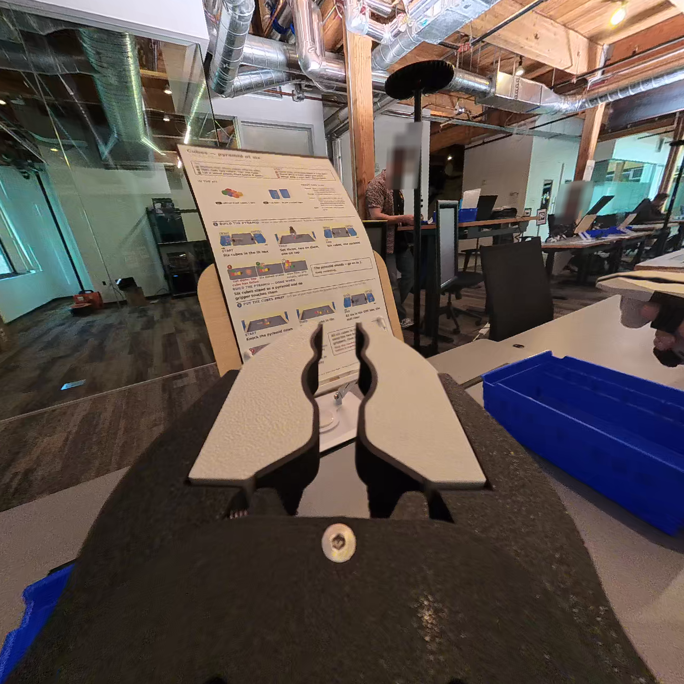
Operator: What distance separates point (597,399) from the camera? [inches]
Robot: 21.5
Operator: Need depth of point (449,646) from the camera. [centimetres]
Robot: 3.9
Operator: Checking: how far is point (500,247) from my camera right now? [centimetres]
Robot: 128.8
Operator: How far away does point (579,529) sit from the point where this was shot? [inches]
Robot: 14.3
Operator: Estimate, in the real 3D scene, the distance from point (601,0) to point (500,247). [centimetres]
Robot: 500.5
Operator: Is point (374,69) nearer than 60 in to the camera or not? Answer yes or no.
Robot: No
